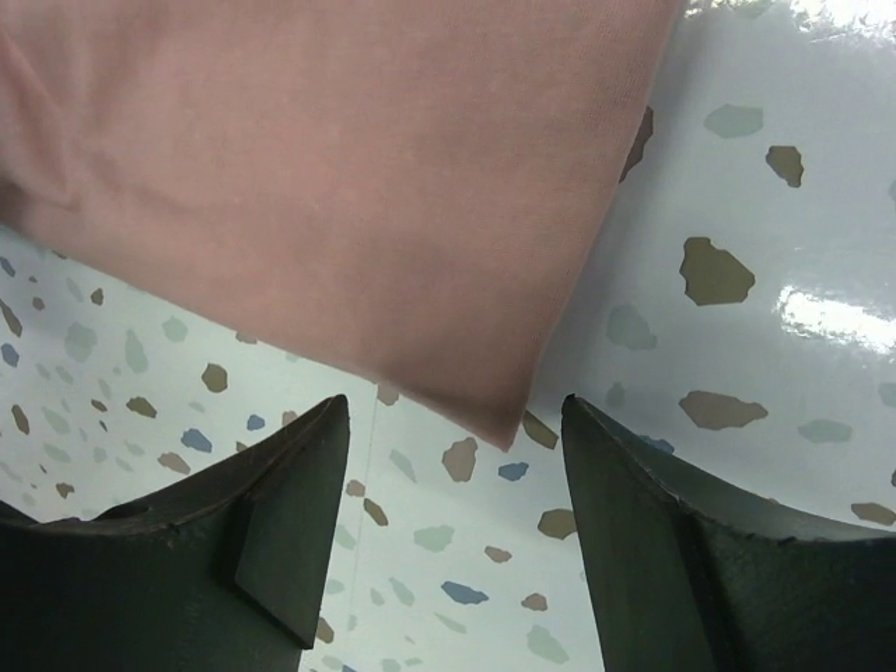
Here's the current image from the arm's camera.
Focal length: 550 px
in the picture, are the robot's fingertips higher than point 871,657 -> yes
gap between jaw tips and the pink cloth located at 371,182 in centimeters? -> 7
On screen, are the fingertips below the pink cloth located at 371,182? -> yes
